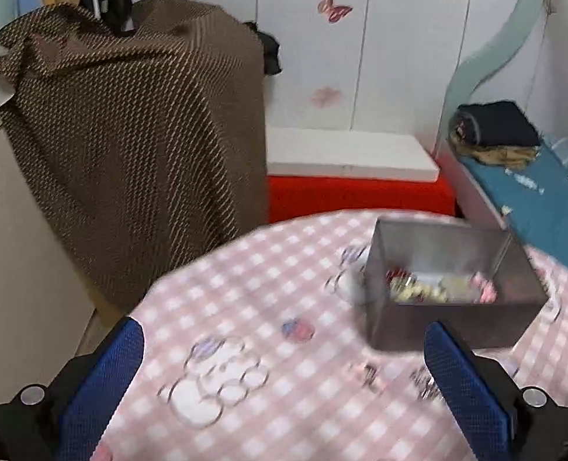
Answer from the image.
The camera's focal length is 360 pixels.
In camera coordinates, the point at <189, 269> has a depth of thirteen inches.
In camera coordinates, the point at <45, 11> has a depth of twenty-four inches.
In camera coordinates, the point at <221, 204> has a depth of twenty-seven inches.
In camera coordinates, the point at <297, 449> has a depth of eight inches.
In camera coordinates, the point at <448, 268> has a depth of thirteen inches.
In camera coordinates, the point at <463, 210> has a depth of forty-six inches.
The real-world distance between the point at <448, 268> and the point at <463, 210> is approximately thirty-eight inches.
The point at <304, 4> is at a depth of forty-three inches.
